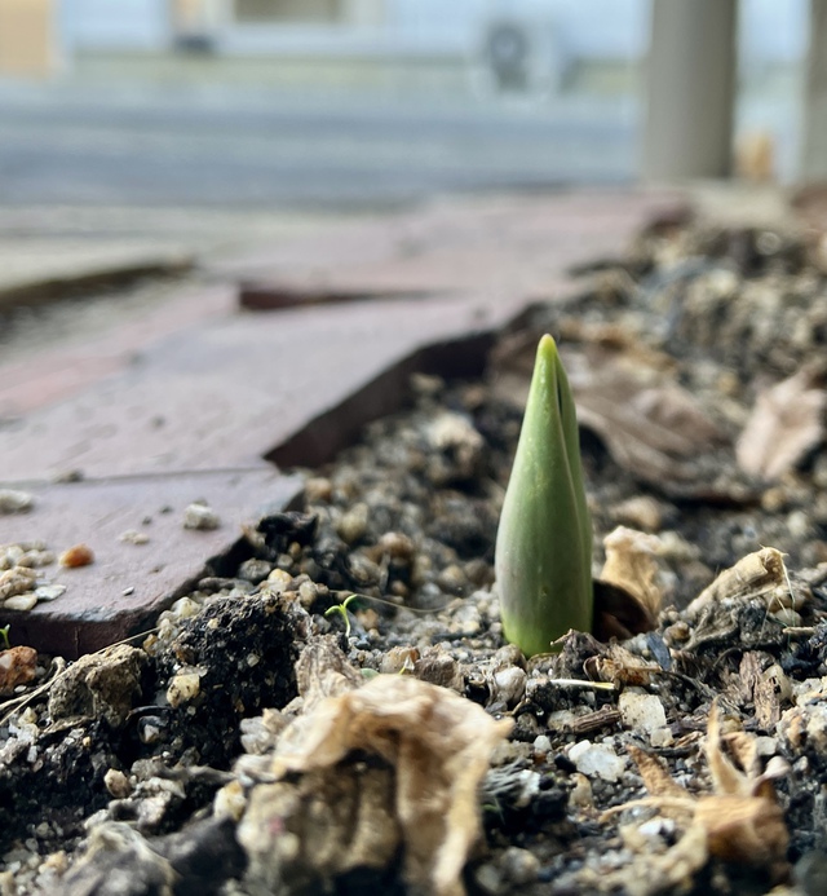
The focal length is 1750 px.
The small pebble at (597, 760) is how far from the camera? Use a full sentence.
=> The z-distance from the camera to the small pebble at (597, 760) is 0.212 m.
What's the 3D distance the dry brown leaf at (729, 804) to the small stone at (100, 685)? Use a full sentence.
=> Between the dry brown leaf at (729, 804) and the small stone at (100, 685), the distance is 0.080 m.
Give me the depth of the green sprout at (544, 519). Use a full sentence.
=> Along the camera's viewing axis, the green sprout at (544, 519) is 0.230 m out.
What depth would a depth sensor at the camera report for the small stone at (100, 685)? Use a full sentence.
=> From the look of it, the small stone at (100, 685) is 0.222 m from the camera.
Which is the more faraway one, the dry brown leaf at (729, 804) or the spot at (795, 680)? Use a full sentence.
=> Checking the dry brown leaf at (729, 804) against the spot at (795, 680), the farther from the camera turns out to be the spot at (795, 680).
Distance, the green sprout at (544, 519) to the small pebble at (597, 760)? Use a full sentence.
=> Measured in 3D, the distance from the green sprout at (544, 519) to the small pebble at (597, 760) is 0.034 m.
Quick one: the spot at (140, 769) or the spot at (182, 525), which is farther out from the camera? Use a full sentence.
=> Of the pair the spot at (182, 525) and the spot at (140, 769), the one farther out is the spot at (182, 525).
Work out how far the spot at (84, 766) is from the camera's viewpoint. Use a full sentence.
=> The spot at (84, 766) lies at roughly 0.216 m from the camera.
